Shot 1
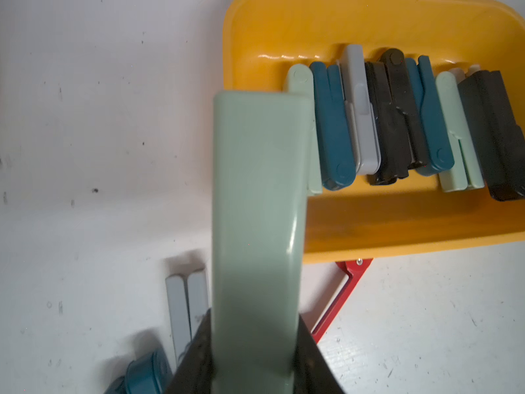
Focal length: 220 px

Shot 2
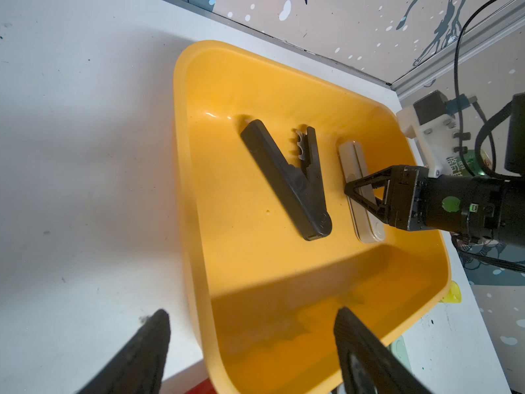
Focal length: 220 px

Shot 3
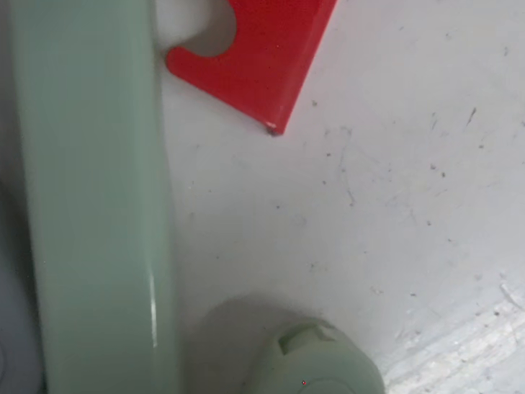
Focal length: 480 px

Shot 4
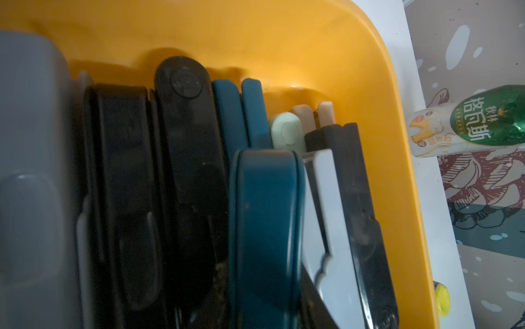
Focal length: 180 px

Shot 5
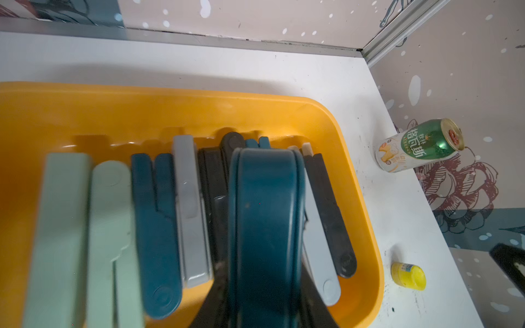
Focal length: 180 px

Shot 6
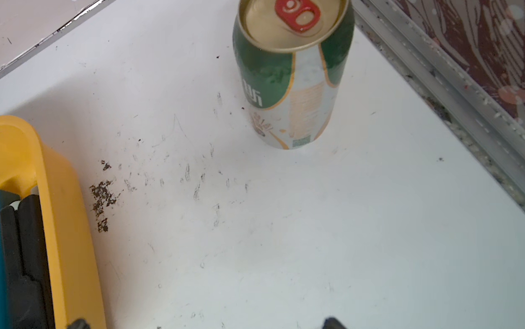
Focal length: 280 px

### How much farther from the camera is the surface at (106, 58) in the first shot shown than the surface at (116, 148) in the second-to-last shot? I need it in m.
0.05 m

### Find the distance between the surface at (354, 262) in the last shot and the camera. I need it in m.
0.22 m

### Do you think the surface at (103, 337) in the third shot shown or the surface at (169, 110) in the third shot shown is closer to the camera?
The surface at (103, 337) in the third shot shown

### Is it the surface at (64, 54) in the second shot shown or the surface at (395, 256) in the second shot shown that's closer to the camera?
The surface at (64, 54) in the second shot shown

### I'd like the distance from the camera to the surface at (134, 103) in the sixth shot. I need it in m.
0.28 m

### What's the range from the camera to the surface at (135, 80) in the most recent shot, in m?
0.29 m

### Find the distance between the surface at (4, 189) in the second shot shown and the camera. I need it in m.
0.13 m

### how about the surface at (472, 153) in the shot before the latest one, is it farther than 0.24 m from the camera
Yep

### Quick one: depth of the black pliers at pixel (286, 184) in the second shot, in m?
0.24 m

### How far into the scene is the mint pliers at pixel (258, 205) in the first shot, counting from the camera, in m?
0.07 m

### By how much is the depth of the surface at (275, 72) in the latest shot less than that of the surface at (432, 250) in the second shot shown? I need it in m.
0.17 m

